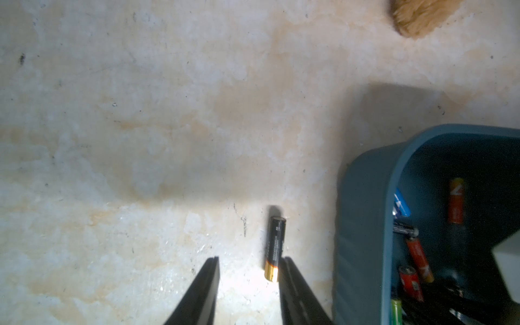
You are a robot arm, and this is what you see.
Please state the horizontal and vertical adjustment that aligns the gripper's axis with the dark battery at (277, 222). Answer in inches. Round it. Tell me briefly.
Go 1in right and 1in down.
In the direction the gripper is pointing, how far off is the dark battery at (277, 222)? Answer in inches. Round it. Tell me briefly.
Roughly 2in.
